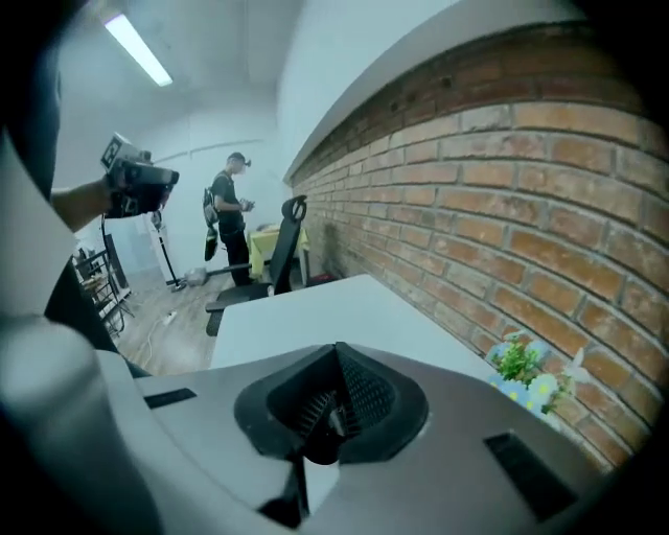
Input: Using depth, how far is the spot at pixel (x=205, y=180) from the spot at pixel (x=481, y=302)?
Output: 3125 mm
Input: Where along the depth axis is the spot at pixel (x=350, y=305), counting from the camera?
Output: 511 mm
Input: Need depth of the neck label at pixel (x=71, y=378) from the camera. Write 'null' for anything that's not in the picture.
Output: null
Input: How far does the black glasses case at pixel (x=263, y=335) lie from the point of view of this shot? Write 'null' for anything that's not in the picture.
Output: null
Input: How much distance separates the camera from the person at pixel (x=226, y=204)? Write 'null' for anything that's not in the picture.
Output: 1391 mm
